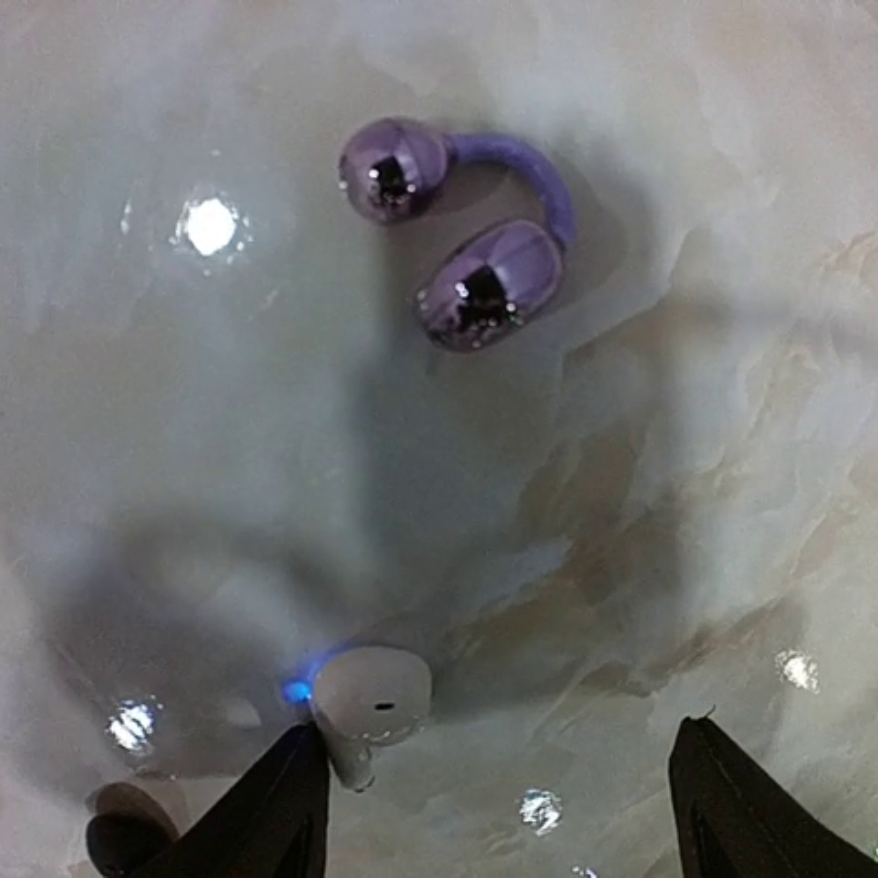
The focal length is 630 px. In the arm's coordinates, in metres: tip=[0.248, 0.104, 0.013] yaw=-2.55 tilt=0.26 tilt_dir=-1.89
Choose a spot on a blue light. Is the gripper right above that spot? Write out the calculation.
Blue light: pixel (297, 694)
Where the gripper would land: (490, 729)
Error right in the picture ≈ -0.031 m
Error up in the picture ≈ 0.013 m
Picture right, in the arm's axes = (cos(yaw), sin(yaw)) = (cos(-2.55), sin(-2.55)) = (-0.830, -0.558)
Picture up, in the arm's axes = (-sin(yaw), cos(yaw)) = (0.558, -0.830)
Move = error right × picture right + error up × picture up = -0.031 × (-0.830, -0.558) + 0.013 × (0.558, -0.830) = (0.033, 0.007) m
New position = tip + move = (0.248, 0.104) + (0.033, 0.007) = (0.281, 0.111) m
Length of the move = √(0.033² + 0.007²) = 0.034 m
Lined up (within 0.02 m)? 0.034 ≥ 0.02, so no
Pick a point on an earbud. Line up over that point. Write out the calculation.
Earbud: pixel (496, 282)
Where the gripper would land: (490, 729)
Error right in the picture ≈ -0.002 m
Error up in the picture ≈ 0.075 m
Picture right, in the arm's axes = (cos(yaw), sin(yaw)) = (cos(-2.55), sin(-2.55)) = (-0.830, -0.558)
Picture up, in the arm's axes = (-sin(yaw), cos(yaw)) = (0.558, -0.830)
Move = error right × picture right + error up × picture up = -0.002 × (-0.830, -0.558) + 0.075 × (0.558, -0.830) = (0.044, -0.061) m
New position = tip + move = (0.248, 0.104) + (0.044, -0.061) = (0.292, 0.043) m
Length of the move = √(0.044² + (-0.061)²) = 0.075 m
Already lined up (within 0.02 m)? 0.075 ≥ 0.02, so no
